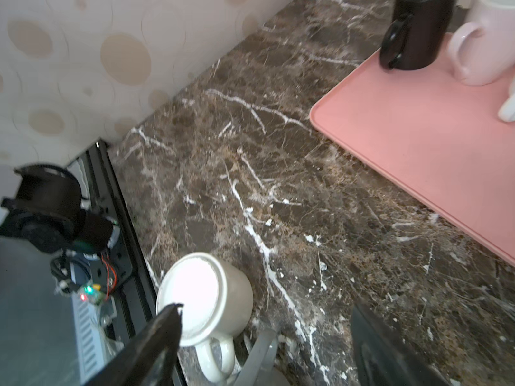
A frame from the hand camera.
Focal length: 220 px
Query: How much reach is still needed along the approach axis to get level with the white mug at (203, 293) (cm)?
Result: 8.7 cm.
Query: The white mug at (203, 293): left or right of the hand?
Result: Left.
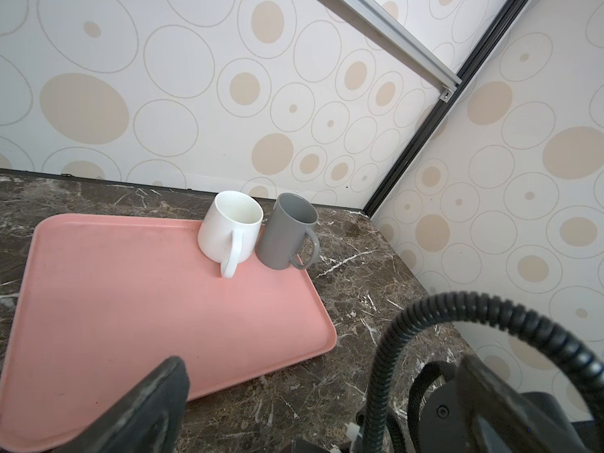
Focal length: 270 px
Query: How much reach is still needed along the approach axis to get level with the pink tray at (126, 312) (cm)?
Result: 18.6 cm.
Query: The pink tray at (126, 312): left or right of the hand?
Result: Left.
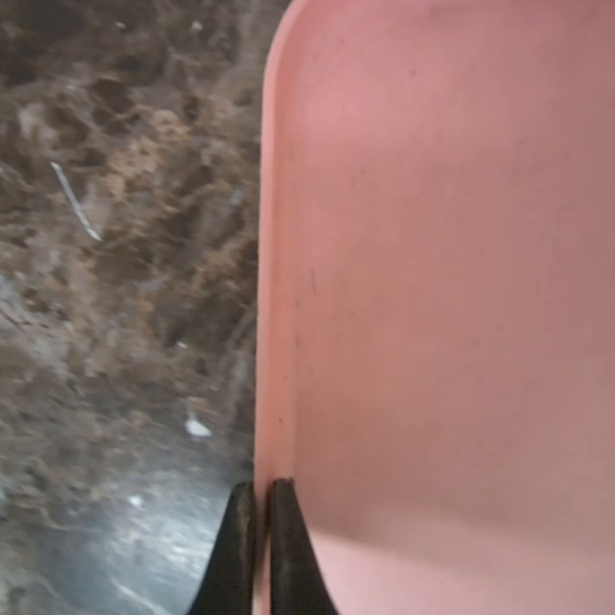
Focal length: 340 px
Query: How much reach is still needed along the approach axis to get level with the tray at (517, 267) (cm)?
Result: 1.9 cm.
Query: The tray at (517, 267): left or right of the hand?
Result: Right.
